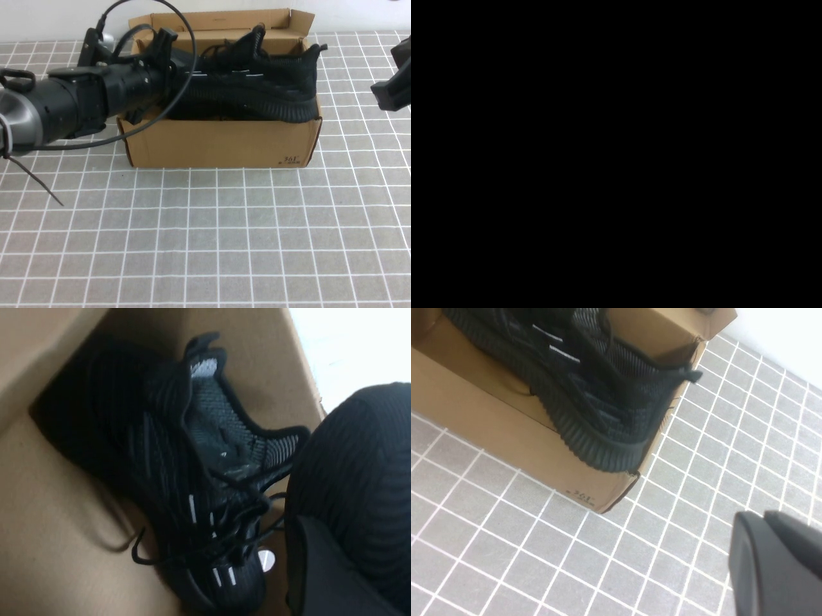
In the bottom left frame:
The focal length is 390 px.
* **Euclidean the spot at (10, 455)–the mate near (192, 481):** 9.6 cm
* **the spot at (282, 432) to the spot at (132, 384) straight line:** 11.0 cm
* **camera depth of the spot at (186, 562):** 27.4 cm
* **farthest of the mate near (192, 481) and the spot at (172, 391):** the mate near (192, 481)
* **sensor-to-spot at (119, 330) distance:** 25.2 cm
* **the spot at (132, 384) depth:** 19.9 cm
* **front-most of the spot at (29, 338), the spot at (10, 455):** the spot at (29, 338)
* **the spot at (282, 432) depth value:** 26.2 cm
